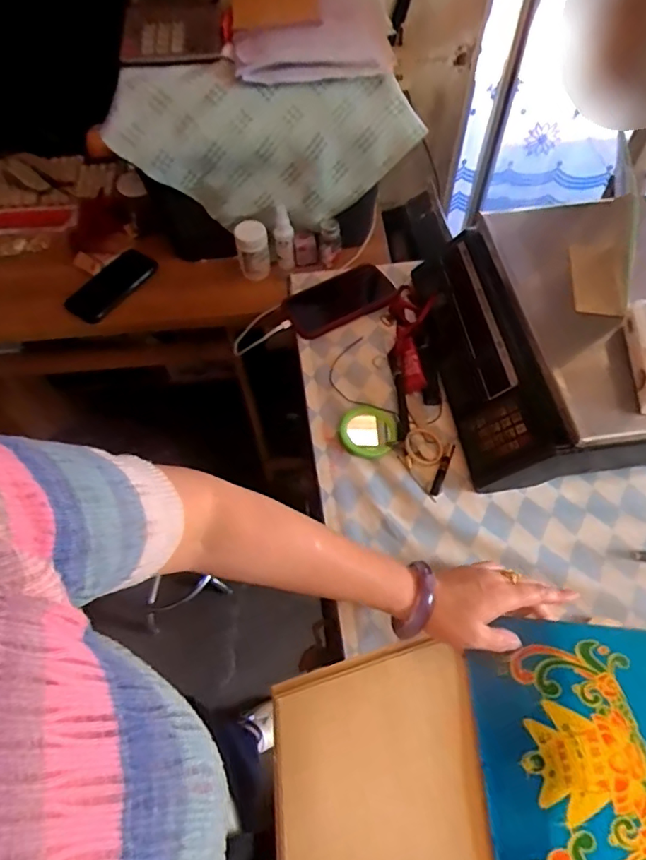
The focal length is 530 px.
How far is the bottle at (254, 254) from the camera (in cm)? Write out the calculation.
Edge pixels: (248, 219), (258, 280)
Actual size parallel to the image plane ≈ 10.9 cm
Size in the image = √((258 − 248)² + (280 − 219)²) = 62 px
Depth = focal length × actual size / size in the image = 530 × 10.9 / 62 = 93.2 cm
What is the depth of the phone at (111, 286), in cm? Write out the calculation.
Edge pixels: (74, 317), (146, 255)
Actual size parallel to the image plane ≈ 17.1 cm
Size in the image = √((146 − 74)² + (317 − 255)²) = 95 px
Depth = focal length × actual size / size in the image = 530 × 17.1 / 95 = 95.4 cm
